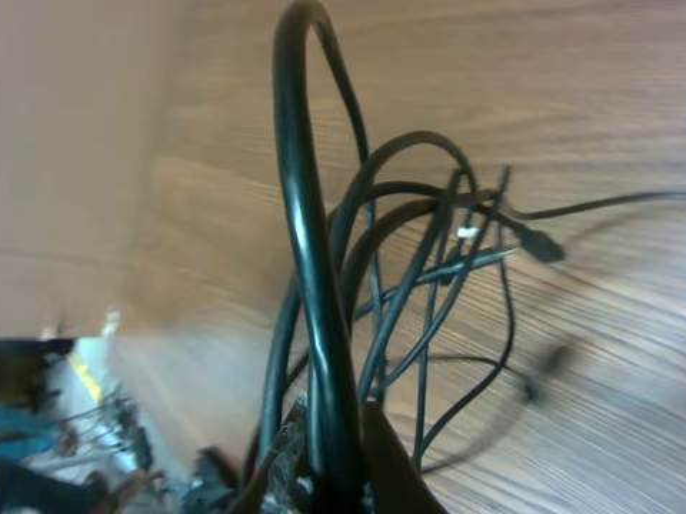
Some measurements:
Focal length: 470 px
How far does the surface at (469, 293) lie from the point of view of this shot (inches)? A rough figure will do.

16 inches, roughly.

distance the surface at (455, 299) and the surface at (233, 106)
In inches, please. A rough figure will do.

19 inches

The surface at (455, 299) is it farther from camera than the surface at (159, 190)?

no

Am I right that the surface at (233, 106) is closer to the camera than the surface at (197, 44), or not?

yes

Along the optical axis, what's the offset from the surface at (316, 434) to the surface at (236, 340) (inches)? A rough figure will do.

About 22 inches further away.

